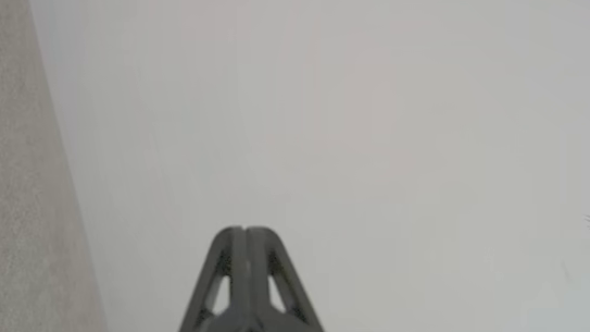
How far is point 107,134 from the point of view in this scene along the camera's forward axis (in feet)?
2.01

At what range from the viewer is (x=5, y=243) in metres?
0.30

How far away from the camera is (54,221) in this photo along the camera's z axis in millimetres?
385

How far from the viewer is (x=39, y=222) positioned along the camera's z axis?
13.94 inches

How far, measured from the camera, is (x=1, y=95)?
30.0cm

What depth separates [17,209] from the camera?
31.6 centimetres

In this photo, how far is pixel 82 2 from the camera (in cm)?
52.6

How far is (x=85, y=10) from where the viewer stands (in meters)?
0.53

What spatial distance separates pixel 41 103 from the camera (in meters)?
0.38
